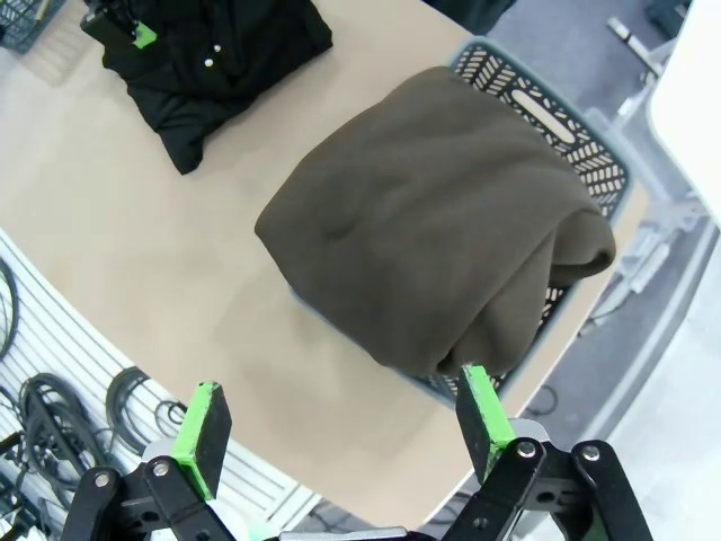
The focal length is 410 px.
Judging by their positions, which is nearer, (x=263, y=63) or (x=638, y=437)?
(x=263, y=63)

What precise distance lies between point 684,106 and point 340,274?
0.651 meters

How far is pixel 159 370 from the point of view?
1.516ft

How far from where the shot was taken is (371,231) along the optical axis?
258 millimetres

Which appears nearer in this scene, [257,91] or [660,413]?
[257,91]

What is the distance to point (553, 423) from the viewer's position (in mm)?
1411

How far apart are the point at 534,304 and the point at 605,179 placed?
10.29 inches

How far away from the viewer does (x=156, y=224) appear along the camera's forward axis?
452 millimetres

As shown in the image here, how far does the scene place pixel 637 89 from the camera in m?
1.362

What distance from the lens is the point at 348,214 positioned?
0.268 m

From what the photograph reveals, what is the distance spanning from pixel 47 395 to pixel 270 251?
0.635 m

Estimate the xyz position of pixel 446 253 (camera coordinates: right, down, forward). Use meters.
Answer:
(0.050, -0.017, 0.237)

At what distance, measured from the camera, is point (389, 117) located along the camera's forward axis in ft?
0.919

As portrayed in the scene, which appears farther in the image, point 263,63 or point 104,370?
point 104,370

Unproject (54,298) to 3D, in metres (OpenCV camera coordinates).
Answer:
(-0.544, 0.030, 0.586)

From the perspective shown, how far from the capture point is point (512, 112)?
0.993ft

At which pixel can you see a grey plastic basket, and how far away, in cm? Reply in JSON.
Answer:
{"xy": [562, 124], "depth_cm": 36.7}

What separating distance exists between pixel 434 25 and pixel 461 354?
42.4 centimetres
